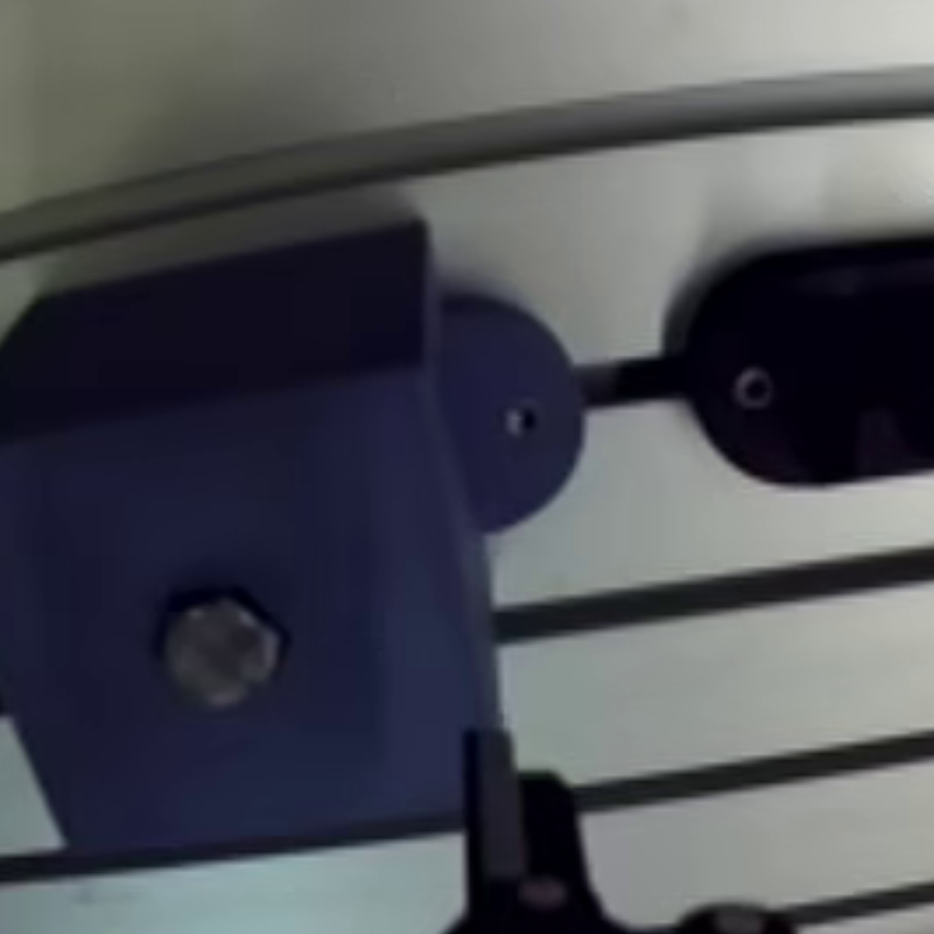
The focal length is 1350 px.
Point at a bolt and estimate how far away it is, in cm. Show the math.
Position in the image: (222, 645)
Opposite edges: (179, 607), (258, 686)
Size in pixels = √((258 - 179)² + (686 - 607)²) = 112 px
Actual size ≈ 1.7 cm
Depth = focal length × actual size / size in pixels = 1350 × 1.7 / 112 = 20.5 cm
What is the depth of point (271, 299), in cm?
20.7
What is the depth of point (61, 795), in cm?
21.0
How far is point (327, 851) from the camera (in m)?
0.313
